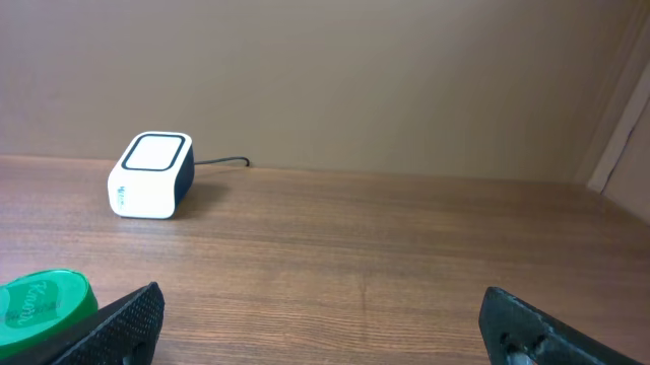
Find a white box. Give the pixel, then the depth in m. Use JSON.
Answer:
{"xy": [152, 174], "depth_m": 0.443}

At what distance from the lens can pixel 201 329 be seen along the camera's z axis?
0.982ft

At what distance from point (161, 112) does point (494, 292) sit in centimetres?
62.1

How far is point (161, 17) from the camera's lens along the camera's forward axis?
51.9 cm

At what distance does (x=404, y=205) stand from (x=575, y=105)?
0.367 m

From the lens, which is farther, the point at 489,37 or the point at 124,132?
the point at 124,132

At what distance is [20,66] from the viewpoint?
1.811 feet

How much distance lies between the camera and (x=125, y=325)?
0.252 feet

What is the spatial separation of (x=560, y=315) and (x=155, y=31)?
671mm

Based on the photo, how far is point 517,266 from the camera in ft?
1.345

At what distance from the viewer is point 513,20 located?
523mm

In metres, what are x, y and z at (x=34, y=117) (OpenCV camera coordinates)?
(-0.522, -0.116, 0.591)

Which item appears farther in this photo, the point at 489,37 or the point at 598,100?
the point at 598,100

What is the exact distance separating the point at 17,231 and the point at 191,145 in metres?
0.237

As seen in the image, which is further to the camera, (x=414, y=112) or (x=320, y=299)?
(x=414, y=112)

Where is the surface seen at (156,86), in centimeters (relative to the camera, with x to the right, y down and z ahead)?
(-28.7, -16.4, 56.9)

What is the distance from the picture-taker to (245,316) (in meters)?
0.315

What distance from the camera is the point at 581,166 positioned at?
0.637m
